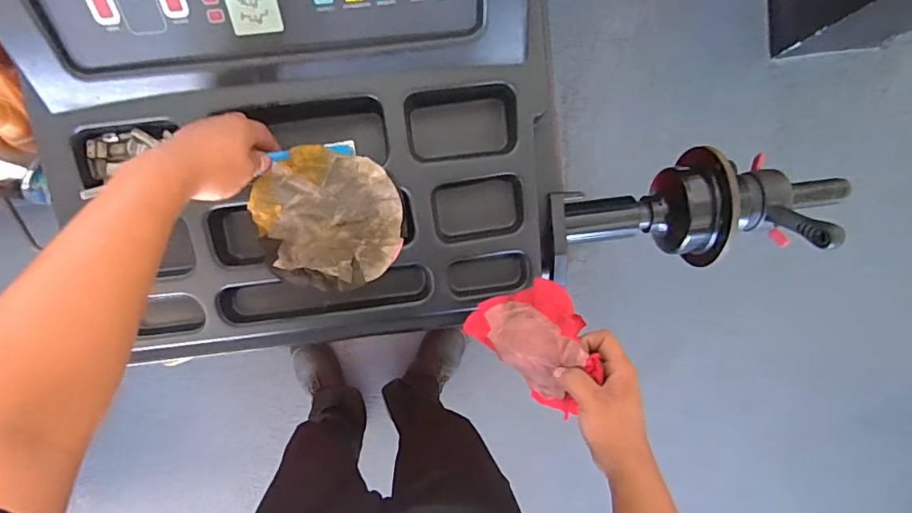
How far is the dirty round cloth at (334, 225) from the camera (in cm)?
55.8
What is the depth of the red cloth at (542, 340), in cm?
53.0
